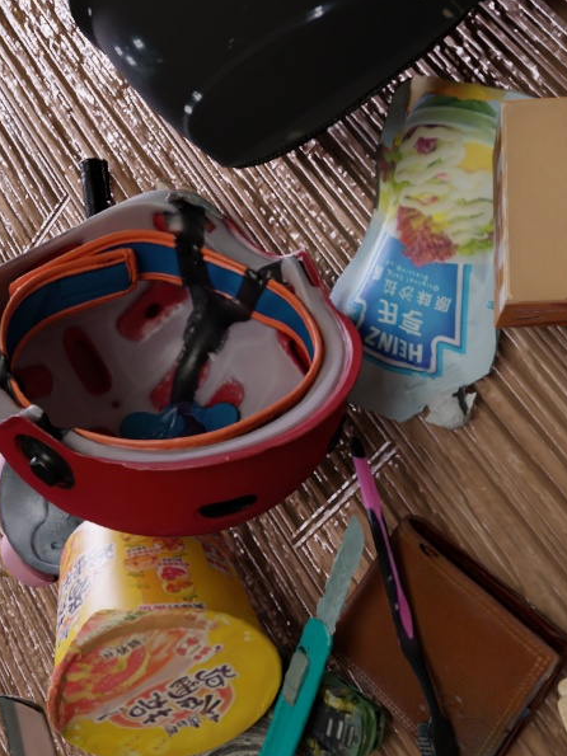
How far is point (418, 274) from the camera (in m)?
0.63
